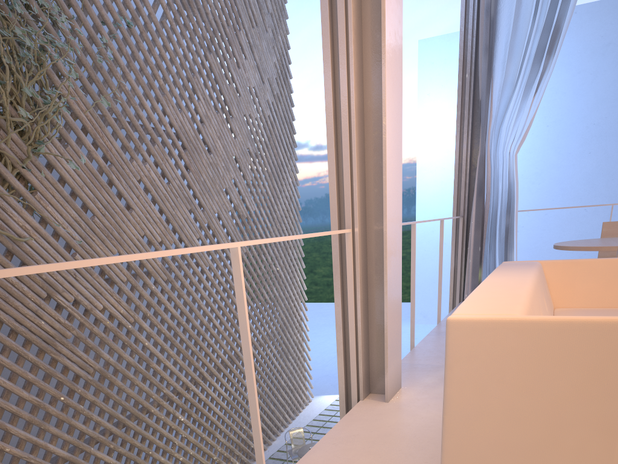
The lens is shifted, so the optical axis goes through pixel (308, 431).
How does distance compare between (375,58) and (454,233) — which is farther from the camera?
(454,233)

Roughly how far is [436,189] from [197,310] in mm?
6766

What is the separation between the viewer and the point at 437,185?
843cm

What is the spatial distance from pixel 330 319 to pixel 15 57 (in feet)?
28.8

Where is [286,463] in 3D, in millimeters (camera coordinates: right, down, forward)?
(-181, 257, 4086)

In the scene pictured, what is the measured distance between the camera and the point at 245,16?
12.3ft

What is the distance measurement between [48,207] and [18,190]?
144 mm

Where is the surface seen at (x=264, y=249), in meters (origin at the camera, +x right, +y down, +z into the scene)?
(-0.39, -1.58, 4.29)

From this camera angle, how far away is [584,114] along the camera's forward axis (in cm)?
728

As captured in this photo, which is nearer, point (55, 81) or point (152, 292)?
point (55, 81)

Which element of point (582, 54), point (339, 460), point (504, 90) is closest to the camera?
point (339, 460)

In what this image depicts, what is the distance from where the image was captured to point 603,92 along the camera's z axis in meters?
7.09

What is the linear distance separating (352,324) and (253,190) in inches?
123

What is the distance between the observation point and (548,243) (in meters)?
8.07

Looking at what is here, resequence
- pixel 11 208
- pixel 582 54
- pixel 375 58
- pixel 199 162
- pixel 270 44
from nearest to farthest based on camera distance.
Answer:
1. pixel 375 58
2. pixel 11 208
3. pixel 199 162
4. pixel 270 44
5. pixel 582 54

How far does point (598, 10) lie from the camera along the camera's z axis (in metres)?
6.80

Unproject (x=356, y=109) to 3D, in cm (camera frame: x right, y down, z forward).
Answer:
(12, -80, 123)

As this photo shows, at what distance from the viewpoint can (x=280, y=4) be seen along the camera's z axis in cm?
429

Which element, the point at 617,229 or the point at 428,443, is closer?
the point at 428,443

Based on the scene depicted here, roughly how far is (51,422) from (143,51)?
2.55 m

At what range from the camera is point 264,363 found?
461cm

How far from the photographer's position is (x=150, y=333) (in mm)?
2887

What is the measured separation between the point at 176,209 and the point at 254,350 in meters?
1.53
